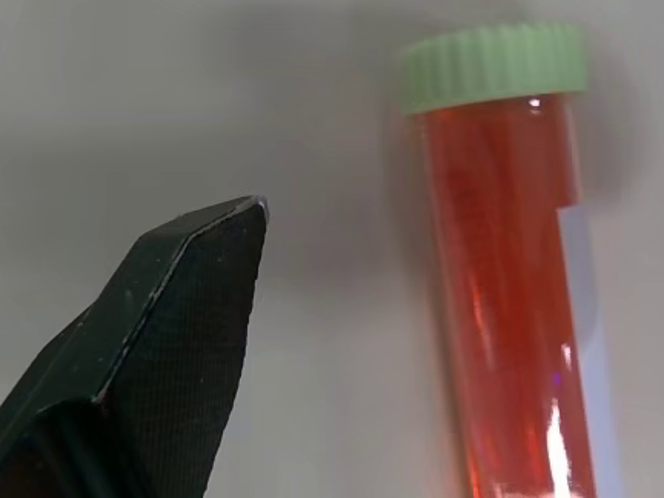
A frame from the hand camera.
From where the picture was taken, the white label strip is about 118 millimetres away.
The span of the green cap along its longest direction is 32 millimetres.
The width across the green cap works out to 12 millimetres.
